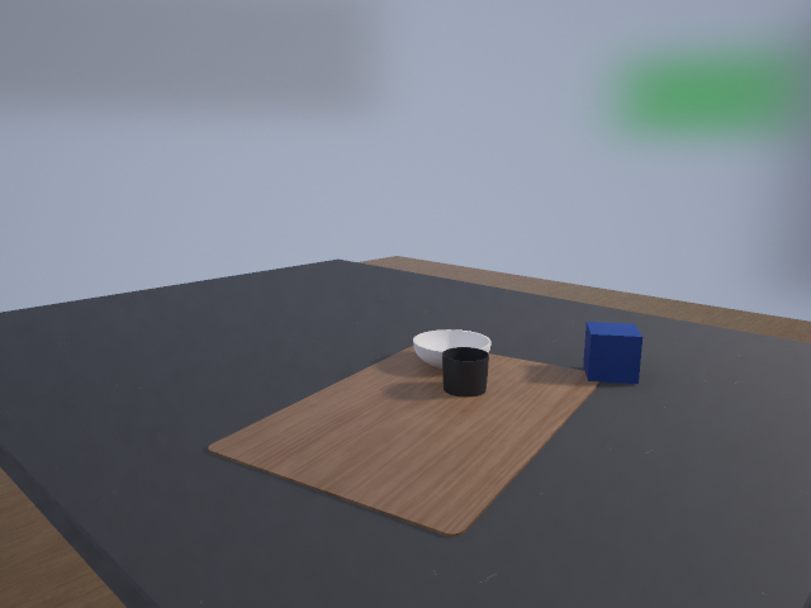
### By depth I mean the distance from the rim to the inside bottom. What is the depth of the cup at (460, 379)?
Roughly 1.3 inches.

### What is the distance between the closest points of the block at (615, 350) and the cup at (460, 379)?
Roughly 4.8 inches.

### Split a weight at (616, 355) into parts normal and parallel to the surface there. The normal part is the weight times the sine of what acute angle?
Roughly 0°.

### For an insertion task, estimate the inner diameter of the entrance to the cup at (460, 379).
Roughly 1.9 inches.

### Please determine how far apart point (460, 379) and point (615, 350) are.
Roughly 7.3 inches.

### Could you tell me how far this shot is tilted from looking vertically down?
Roughly 76°.

